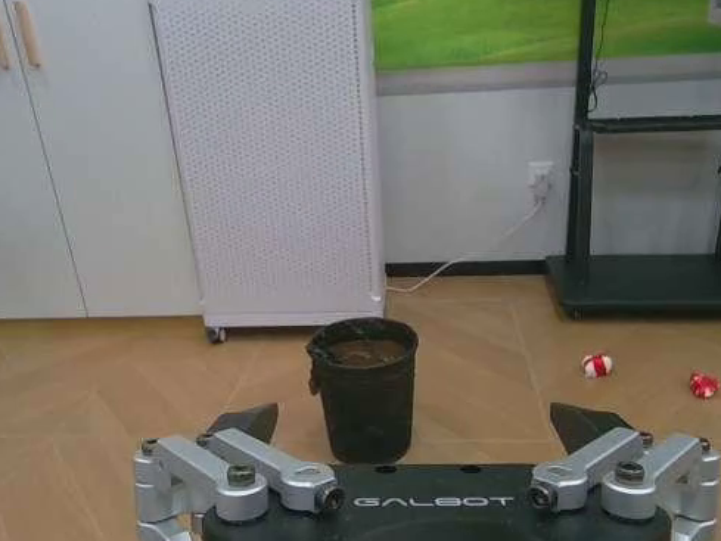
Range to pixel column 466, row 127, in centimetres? 209.6 centimetres
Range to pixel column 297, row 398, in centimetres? 157.2 centimetres
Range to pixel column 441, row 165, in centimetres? 215.6 centimetres
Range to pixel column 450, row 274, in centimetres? 229.2 centimetres
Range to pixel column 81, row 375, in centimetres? 176.9 centimetres
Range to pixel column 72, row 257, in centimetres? 189.9 centimetres
